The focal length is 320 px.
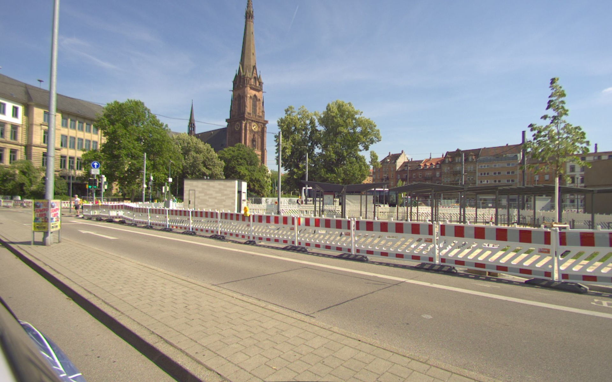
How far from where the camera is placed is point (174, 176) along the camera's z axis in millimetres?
67427

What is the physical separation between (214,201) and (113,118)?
190 ft

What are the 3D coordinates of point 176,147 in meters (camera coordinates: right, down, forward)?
(-27.13, -9.03, 69.15)

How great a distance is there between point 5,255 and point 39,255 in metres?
1.36

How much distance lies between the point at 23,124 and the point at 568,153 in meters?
82.3

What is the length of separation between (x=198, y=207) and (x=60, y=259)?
14.9 m

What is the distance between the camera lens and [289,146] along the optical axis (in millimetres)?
59446

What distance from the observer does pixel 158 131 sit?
208 ft

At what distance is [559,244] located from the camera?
610cm

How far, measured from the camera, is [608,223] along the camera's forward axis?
17.6 metres

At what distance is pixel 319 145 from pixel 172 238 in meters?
54.2

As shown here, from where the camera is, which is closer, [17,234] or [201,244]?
[201,244]

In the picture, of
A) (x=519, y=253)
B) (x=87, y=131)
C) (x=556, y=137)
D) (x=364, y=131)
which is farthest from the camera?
(x=87, y=131)

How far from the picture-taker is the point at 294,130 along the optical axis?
68404 mm

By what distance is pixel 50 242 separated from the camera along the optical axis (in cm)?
889

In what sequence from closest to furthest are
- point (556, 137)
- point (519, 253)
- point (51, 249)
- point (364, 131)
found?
point (51, 249) → point (519, 253) → point (556, 137) → point (364, 131)

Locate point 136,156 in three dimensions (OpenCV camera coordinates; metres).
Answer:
(-31.20, -6.21, 60.14)

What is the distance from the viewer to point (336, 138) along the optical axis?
198 feet

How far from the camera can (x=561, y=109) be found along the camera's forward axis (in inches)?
424

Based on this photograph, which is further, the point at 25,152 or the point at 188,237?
the point at 25,152

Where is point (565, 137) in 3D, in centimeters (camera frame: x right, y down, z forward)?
(891, -170, 1072)

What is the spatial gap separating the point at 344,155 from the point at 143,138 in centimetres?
3847
